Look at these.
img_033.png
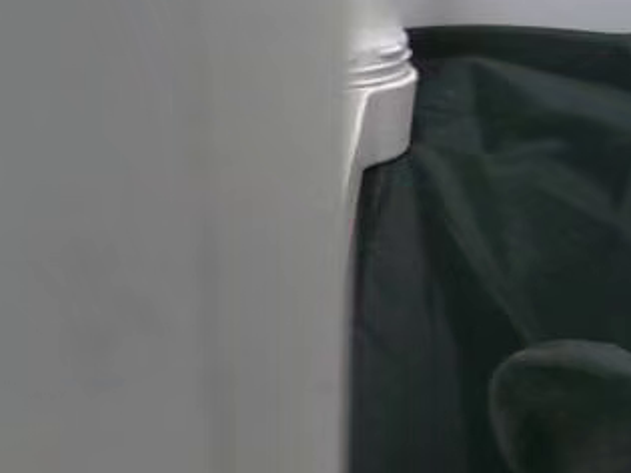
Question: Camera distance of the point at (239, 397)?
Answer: Approx. 59 mm

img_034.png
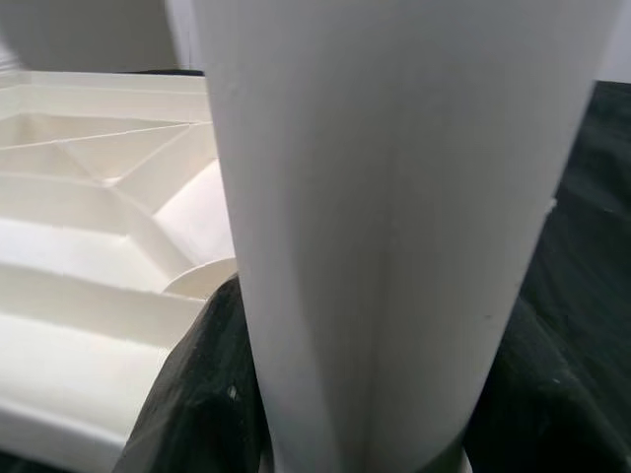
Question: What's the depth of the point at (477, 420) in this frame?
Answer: Approx. 62 mm

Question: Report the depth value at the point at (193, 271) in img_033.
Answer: Approx. 55 mm

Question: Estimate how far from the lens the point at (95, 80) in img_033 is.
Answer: Approx. 49 mm

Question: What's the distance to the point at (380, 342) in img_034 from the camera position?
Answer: Approx. 51 mm

